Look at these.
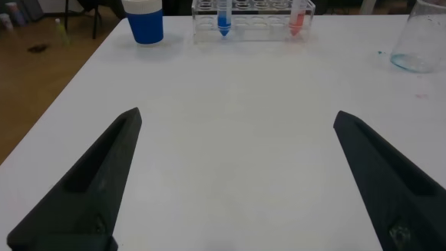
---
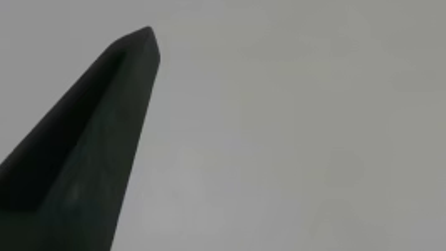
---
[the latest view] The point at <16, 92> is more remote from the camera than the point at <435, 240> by 104mm.
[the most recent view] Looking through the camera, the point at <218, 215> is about 268mm away.
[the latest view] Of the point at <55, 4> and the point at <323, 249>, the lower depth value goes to the point at <323, 249>.
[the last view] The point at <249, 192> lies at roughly 272mm from the camera.
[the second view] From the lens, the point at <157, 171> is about 290mm away.
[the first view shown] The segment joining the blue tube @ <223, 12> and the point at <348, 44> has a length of 263mm.
